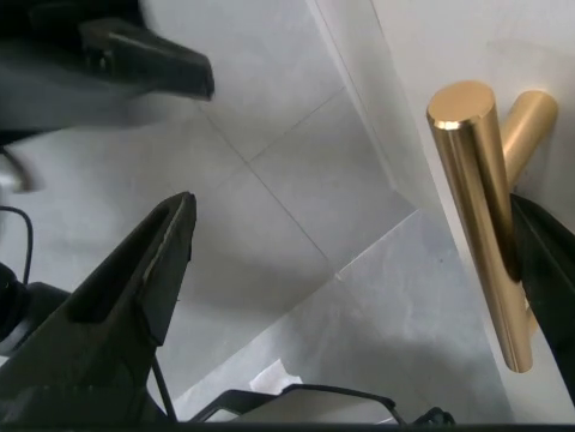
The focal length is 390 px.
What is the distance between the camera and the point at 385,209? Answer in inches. 40.2 in
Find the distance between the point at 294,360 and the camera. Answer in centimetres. 102.4 cm
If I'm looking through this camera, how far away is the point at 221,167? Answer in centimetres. 79.9 cm
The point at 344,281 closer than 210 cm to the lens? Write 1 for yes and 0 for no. 1
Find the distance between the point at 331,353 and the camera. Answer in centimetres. 97.8 cm
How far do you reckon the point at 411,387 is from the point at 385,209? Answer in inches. 17.0 in
